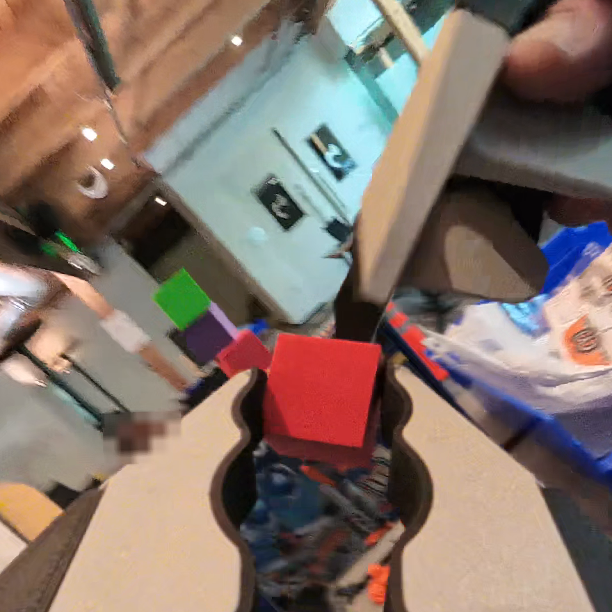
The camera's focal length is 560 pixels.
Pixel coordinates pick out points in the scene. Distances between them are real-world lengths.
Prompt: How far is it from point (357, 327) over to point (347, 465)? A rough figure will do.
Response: 5 cm

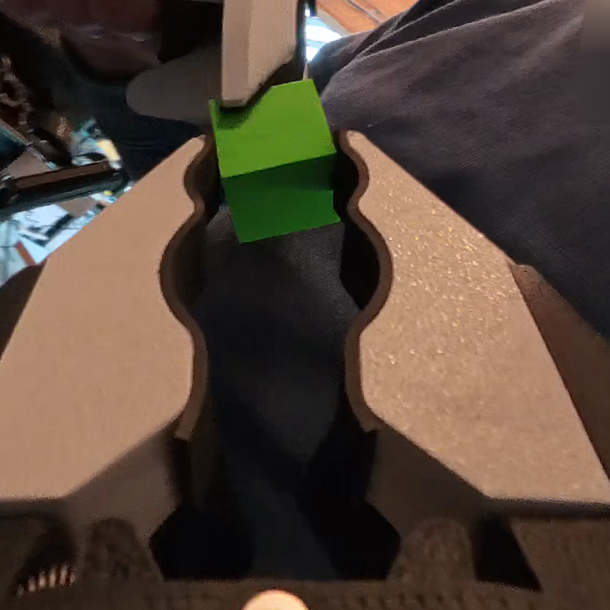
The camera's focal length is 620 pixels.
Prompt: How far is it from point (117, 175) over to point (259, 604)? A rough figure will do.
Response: 58 cm

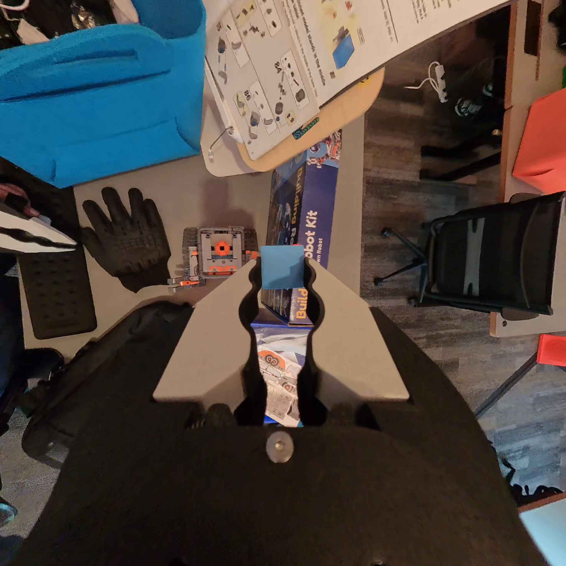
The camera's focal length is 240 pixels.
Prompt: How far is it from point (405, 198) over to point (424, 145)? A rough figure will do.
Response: 46 cm

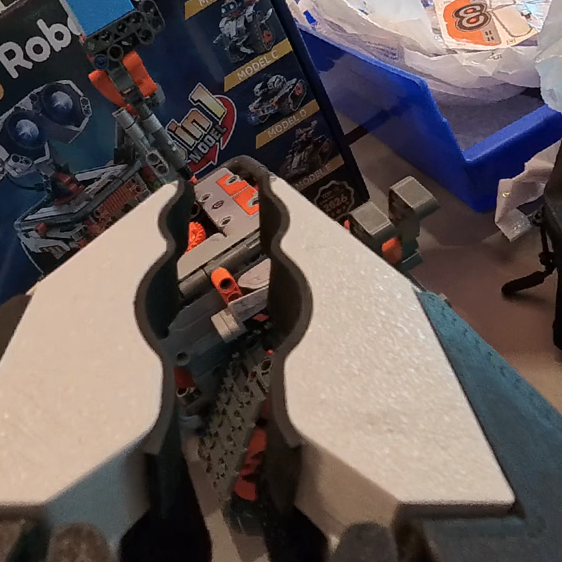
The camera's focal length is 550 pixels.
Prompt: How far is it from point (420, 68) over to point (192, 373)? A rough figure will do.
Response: 23 cm

